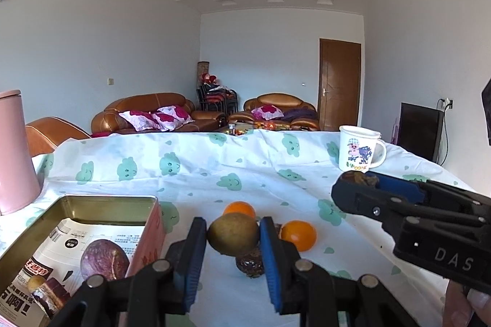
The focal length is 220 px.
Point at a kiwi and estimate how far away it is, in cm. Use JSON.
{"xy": [233, 234], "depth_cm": 11.1}
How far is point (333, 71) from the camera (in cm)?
383.7
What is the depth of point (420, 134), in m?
1.31
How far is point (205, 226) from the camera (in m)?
0.11
